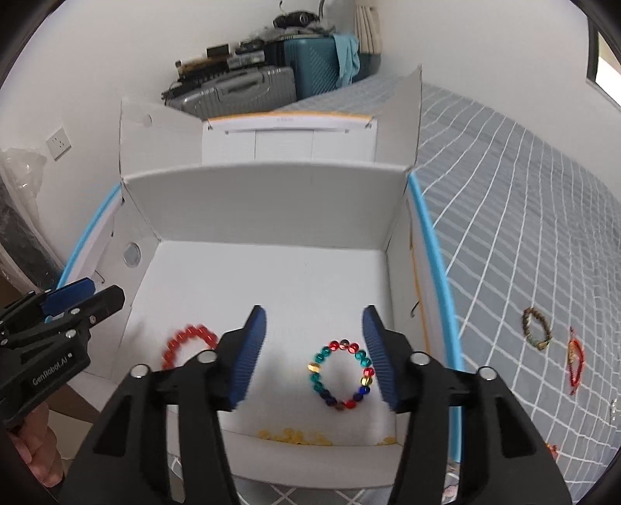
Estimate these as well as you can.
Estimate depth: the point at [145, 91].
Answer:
21 in
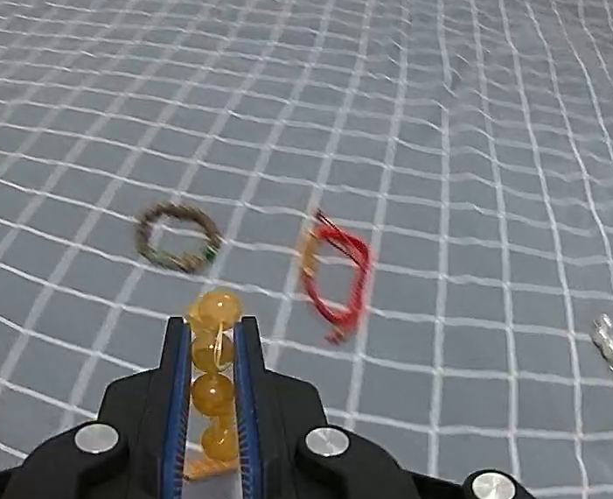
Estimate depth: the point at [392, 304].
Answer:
14 in
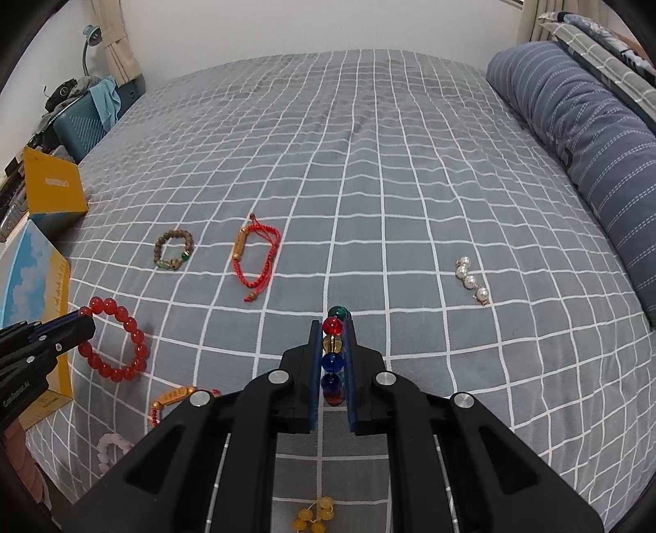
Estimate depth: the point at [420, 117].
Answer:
17 in
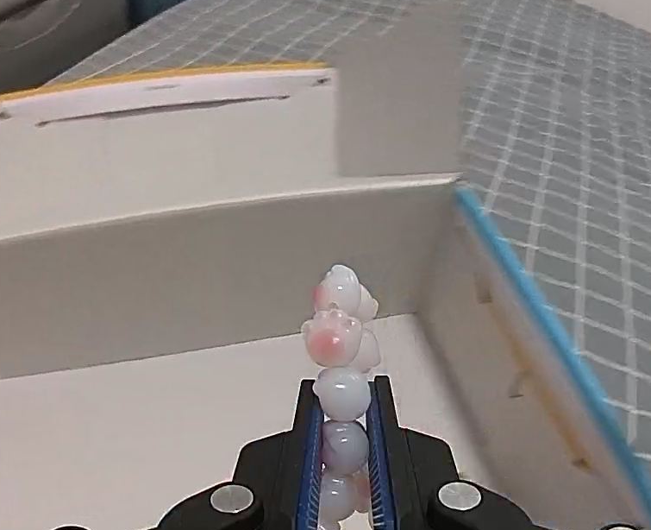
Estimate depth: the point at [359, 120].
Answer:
18 in
